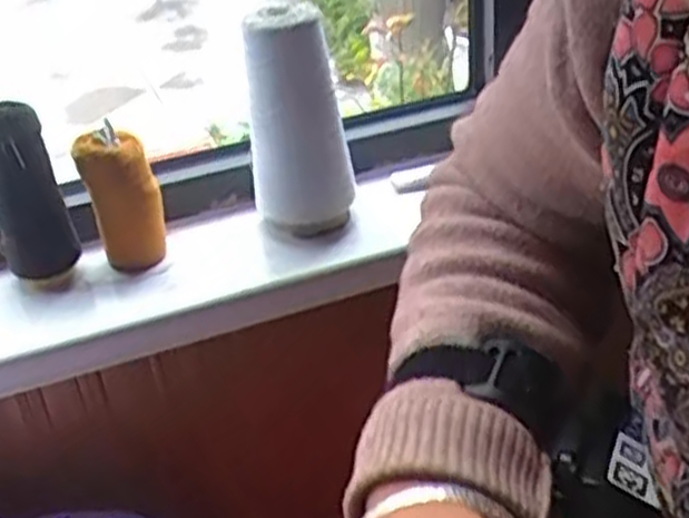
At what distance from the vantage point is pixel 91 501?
787mm

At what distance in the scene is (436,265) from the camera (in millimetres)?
397

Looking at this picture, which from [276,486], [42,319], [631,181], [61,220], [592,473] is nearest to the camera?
[631,181]

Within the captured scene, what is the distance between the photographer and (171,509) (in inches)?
33.20

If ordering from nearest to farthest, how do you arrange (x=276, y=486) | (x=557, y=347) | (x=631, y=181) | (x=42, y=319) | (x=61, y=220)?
(x=631, y=181), (x=557, y=347), (x=42, y=319), (x=61, y=220), (x=276, y=486)

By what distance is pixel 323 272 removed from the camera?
74.7 centimetres

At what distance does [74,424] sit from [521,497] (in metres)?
0.517

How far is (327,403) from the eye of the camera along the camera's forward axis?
92.8 centimetres

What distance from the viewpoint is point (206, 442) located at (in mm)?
843

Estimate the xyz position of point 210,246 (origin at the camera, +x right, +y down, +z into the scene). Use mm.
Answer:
(-119, -11, 792)

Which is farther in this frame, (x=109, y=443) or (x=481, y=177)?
(x=109, y=443)

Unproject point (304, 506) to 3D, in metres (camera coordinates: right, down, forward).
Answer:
(-0.043, 0.262, 0.943)

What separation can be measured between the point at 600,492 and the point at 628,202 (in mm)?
120

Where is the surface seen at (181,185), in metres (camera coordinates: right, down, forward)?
(-0.152, -0.069, 0.827)

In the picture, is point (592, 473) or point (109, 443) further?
point (109, 443)

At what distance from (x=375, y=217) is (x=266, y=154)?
0.115 m

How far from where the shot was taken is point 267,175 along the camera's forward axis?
29.52 inches

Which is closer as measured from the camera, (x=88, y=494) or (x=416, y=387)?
(x=416, y=387)

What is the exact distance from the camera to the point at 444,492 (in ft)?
0.966

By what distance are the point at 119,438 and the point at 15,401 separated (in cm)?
10.8

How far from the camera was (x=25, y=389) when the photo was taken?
2.280 ft

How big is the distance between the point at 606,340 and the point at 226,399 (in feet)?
1.618

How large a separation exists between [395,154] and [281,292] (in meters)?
0.219
